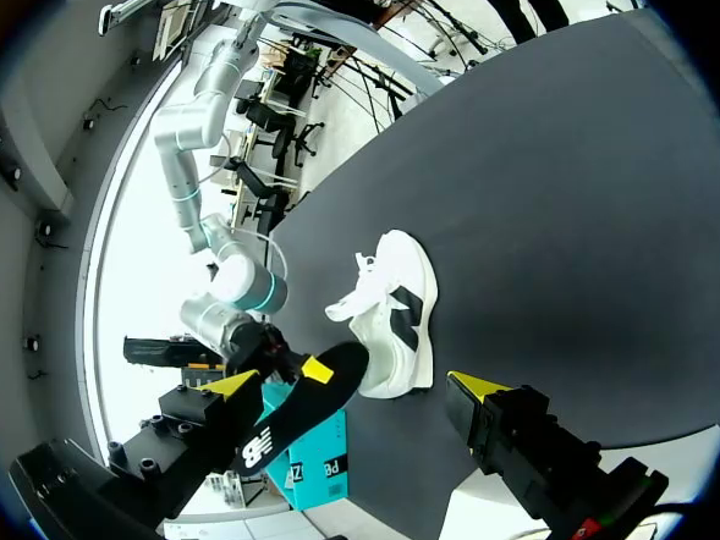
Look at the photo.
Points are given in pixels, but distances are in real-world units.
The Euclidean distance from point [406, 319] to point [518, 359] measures 18.4 cm.
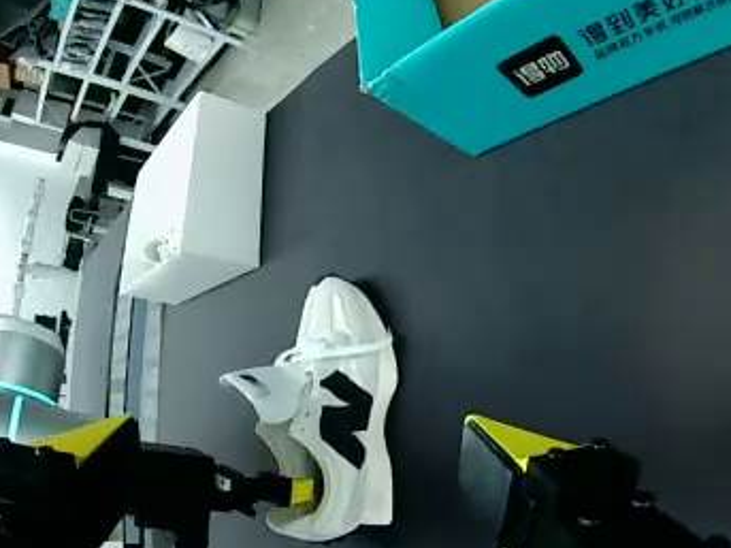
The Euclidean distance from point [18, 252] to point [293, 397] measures 428.6 cm.
